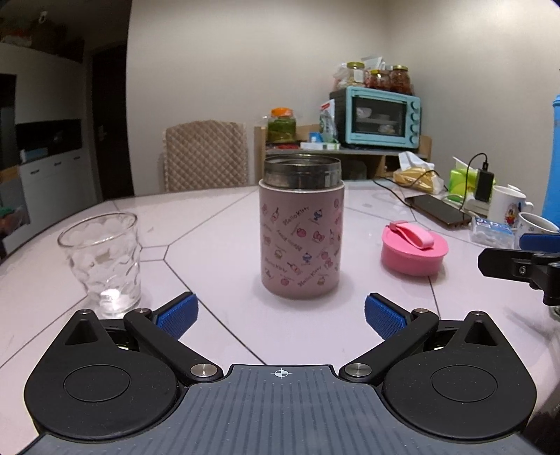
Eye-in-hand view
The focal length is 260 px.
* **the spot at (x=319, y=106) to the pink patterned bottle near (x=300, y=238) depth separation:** 110.7 centimeters
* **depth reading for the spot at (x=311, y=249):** 22.9 centimeters
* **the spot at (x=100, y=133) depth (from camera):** 235.6 centimeters
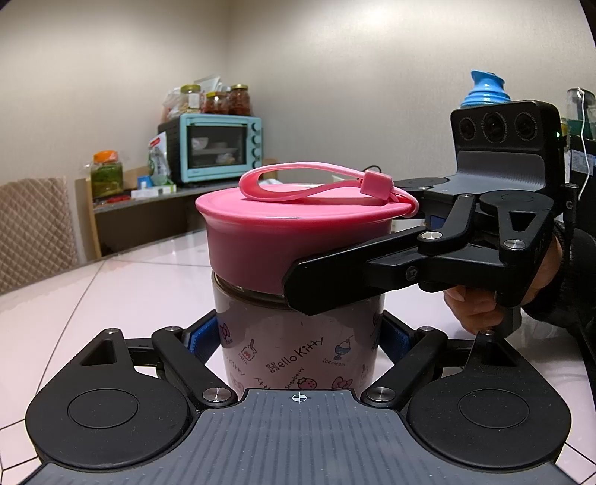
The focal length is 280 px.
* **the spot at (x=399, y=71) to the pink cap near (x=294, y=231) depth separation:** 76.2 centimeters
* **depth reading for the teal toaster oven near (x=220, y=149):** 116.5 centimeters
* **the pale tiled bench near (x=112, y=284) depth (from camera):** 33.5 centimeters
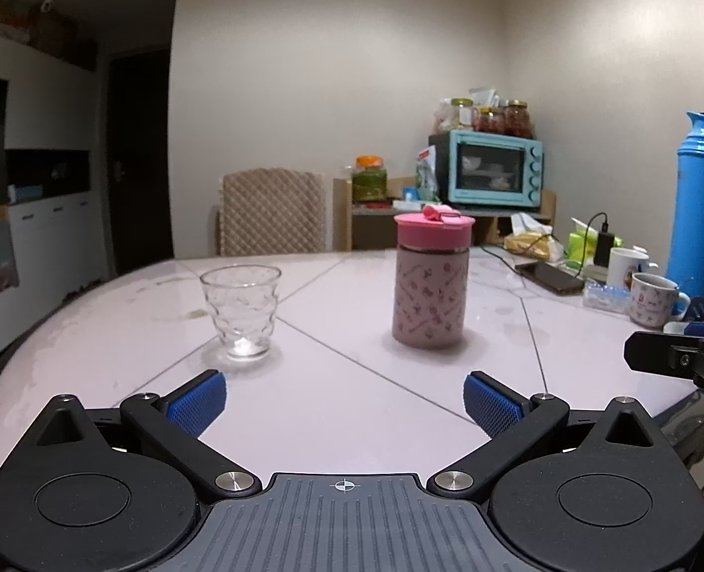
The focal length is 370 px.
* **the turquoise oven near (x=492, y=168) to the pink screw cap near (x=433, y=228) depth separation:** 102.2 centimeters
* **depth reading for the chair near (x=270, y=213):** 140.9 centimeters
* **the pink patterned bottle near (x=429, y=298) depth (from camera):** 39.2 centimeters
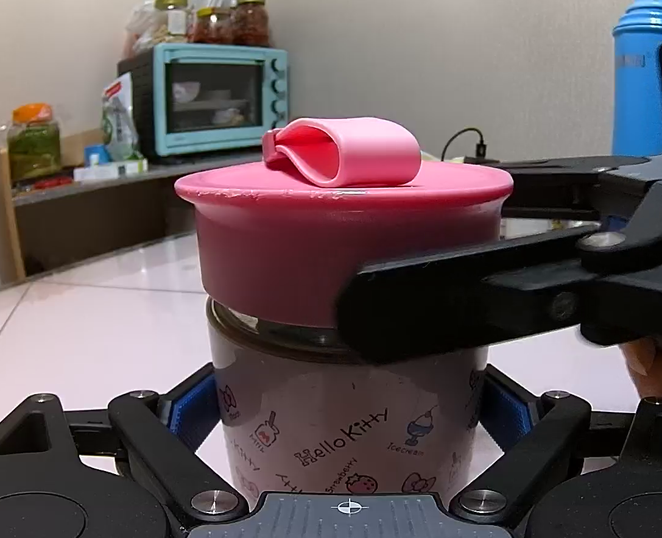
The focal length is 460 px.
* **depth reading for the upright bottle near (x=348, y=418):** 9.2 centimeters
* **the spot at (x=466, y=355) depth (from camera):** 9.5 centimeters
